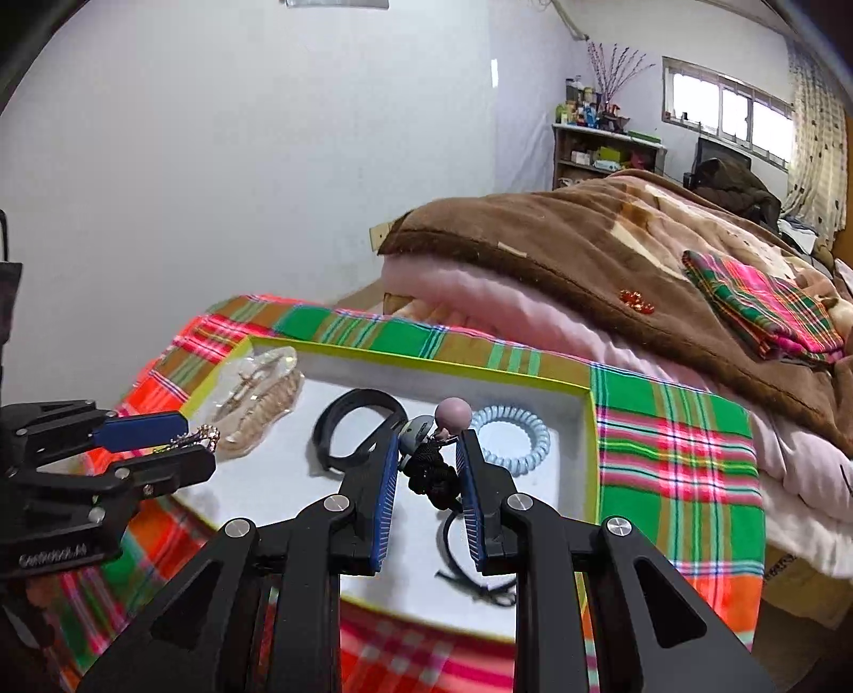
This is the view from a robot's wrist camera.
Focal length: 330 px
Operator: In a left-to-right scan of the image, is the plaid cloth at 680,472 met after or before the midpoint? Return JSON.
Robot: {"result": "after"}
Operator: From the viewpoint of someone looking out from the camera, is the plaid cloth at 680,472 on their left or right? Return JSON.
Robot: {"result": "right"}
